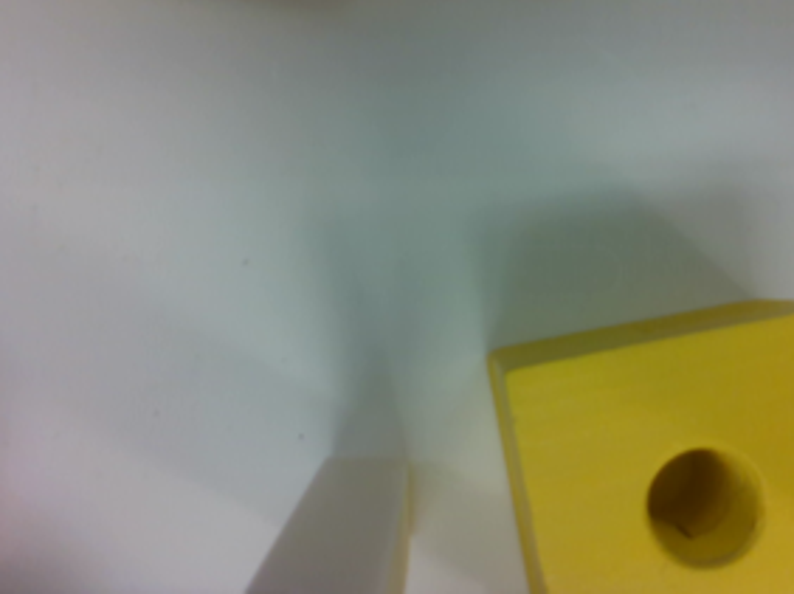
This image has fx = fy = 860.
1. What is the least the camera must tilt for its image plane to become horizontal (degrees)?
3
